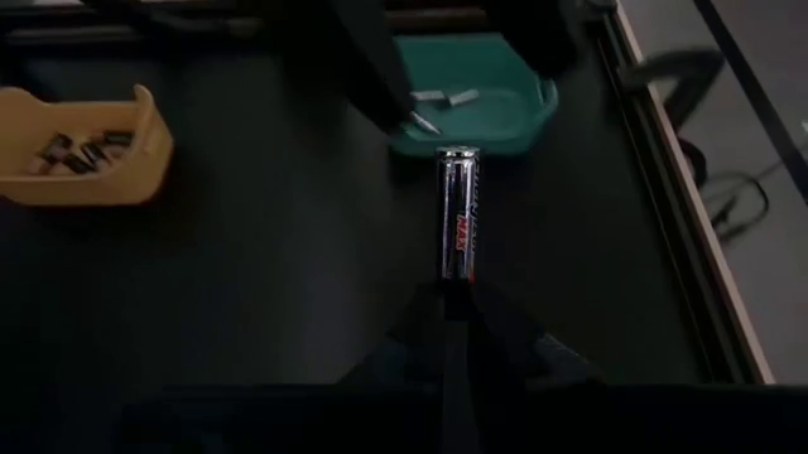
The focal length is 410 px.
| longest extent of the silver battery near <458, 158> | 1.3 inches. |
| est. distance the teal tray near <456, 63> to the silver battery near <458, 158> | 13.3 inches. |
